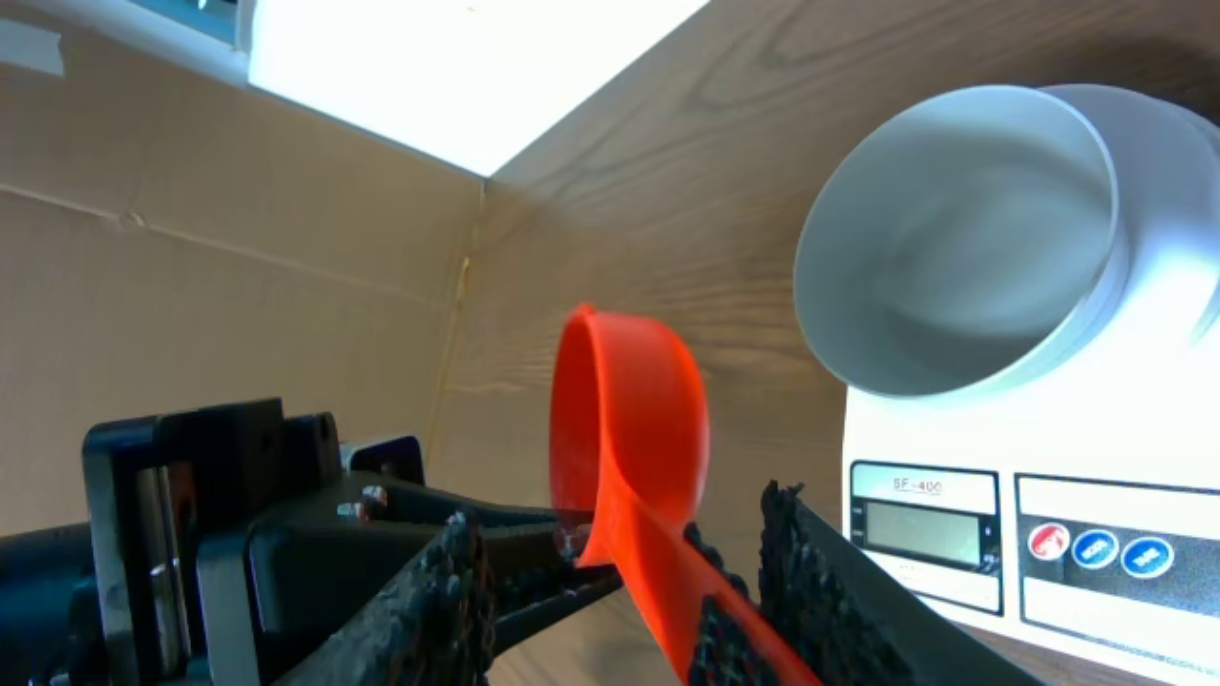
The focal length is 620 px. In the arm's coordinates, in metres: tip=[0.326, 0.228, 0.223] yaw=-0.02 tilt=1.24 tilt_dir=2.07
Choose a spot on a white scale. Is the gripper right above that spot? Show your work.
White scale: at (1032, 494)
Spot straight below the gripper: (1152, 642)
Gap right in the image ≈ -0.016 m
Gap up in the image ≈ 0.052 m
Image right, in the arm's axes = (cos(yaw), sin(yaw)) = (cos(-0.02), sin(-0.02)) = (1.000, -0.020)
Image up, in the arm's axes = (-sin(yaw), cos(yaw)) = (0.020, 1.000)
Move = gap right × image right + gap up × image up = -0.016 × (1.000, -0.020) + 0.052 × (0.020, 1.000) = (-0.015, 0.052) m
Goal = tip + move = (0.326, 0.228) + (-0.015, 0.052) = (0.311, 0.280) m
Length of the move = √((-0.015)² + 0.052²) = 0.054 m
Lined up (within 0.02 m)? 0.054 ≥ 0.02, so no
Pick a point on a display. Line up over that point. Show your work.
Display: at (929, 532)
Spot straight below the gripper: (1152, 642)
Gap right in the image ≈ -0.061 m
Gap up in the image ≈ 0.046 m
Image right, in the arm's axes = (cos(yaw), sin(yaw)) = (cos(-0.02), sin(-0.02)) = (1.000, -0.020)
Image up, in the arm's axes = (-sin(yaw), cos(yaw)) = (0.020, 1.000)
Move = gap right × image right + gap up × image up = -0.061 × (1.000, -0.020) + 0.046 × (0.020, 1.000) = (-0.060, 0.047) m
Goal = tip + move = (0.326, 0.228) + (-0.060, 0.047) = (0.266, 0.275) m
Length of the move = √((-0.060)² + 0.047²) = 0.076 m
Lined up before the move (within 0.02 m)? 0.076 ≥ 0.02, so no
